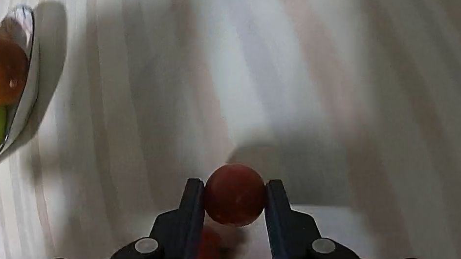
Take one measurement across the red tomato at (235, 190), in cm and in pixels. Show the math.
Real size ≈ 2.5 cm
Endpoints: (230, 224), (239, 164)
Apparent size = sqrt((239 - 230)^2 + (224 - 164)^2) = 61 px
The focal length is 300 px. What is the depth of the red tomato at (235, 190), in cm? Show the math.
Depth = focal length * real size / apparent size = 300 * 2.5 / 61 = 12.3 cm
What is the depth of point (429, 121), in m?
0.12
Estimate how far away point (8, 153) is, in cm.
23.1
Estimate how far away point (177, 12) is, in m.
0.18
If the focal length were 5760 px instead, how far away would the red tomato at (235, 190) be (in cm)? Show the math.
Depth = focal length * real size / apparent size = 5760 * 2.5 / 61 = 236.1 cm
